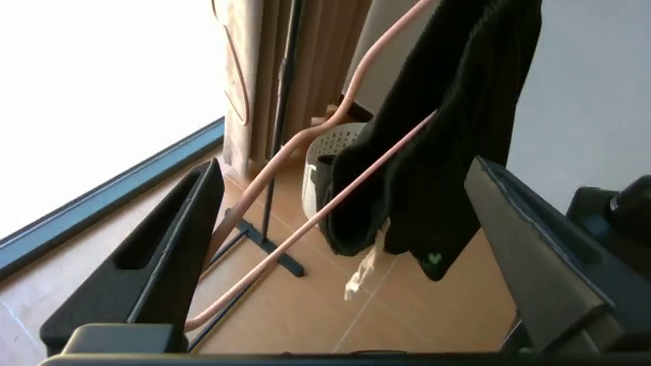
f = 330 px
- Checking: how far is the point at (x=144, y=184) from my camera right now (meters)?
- The point at (x=144, y=184) sits 1.337 meters from the camera.
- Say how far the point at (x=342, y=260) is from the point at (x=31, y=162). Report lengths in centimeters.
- As the crow flies, the point at (x=342, y=260) to the point at (x=31, y=162) is 113.6 centimeters.
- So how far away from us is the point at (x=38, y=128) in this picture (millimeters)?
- The point at (x=38, y=128) appears at a camera distance of 1041 millimeters.
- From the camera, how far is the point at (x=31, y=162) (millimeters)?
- From where the picture was taken, the point at (x=31, y=162) is about 1081 millimeters away.
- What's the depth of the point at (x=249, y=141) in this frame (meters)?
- Measured from the camera, the point at (x=249, y=141) is 1.360 meters away.
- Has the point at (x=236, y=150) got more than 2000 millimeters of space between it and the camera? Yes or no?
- no
